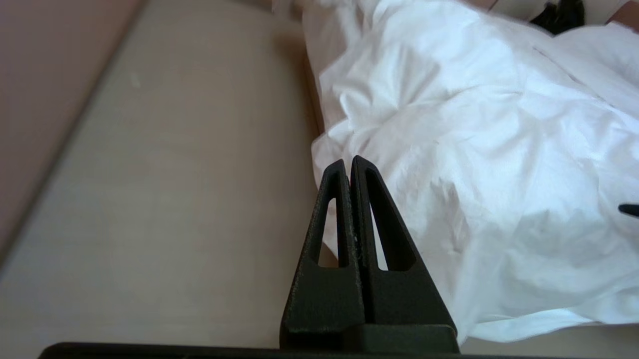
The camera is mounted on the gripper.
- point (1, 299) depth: 690 mm.
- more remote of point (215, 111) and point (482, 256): Point (215, 111).
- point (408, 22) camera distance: 684 mm.
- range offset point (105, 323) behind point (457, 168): 288 mm.
